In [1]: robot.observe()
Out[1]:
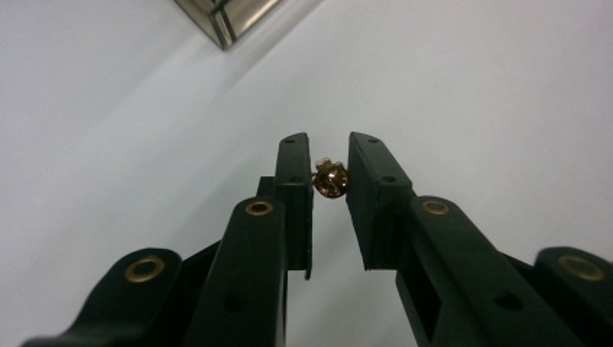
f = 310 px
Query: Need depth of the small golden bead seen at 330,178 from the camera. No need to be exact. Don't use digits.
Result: four inches
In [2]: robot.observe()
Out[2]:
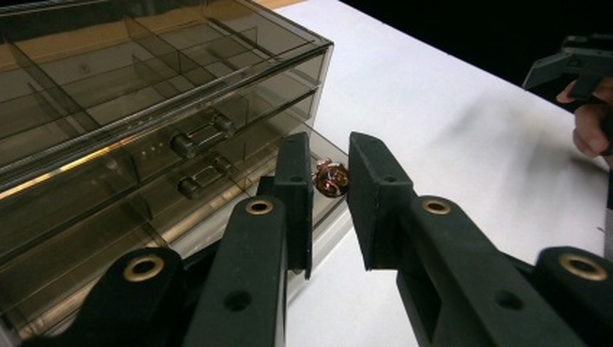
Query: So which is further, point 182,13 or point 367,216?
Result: point 182,13
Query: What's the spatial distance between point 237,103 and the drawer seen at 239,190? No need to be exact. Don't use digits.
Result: three inches
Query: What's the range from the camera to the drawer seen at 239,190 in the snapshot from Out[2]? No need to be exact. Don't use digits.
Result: nine inches
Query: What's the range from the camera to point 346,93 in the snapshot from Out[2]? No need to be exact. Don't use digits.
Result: fifteen inches
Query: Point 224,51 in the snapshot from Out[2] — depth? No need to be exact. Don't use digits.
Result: eleven inches
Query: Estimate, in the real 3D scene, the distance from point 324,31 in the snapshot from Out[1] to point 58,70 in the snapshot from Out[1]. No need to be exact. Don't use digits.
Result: five inches
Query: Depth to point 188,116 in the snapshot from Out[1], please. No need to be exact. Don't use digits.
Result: six inches
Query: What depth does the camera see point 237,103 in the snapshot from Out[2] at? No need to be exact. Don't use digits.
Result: seven inches
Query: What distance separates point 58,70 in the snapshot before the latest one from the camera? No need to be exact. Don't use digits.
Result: six inches
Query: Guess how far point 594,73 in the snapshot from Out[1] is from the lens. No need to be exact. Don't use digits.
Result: six inches
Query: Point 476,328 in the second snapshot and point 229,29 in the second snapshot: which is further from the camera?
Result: point 229,29 in the second snapshot
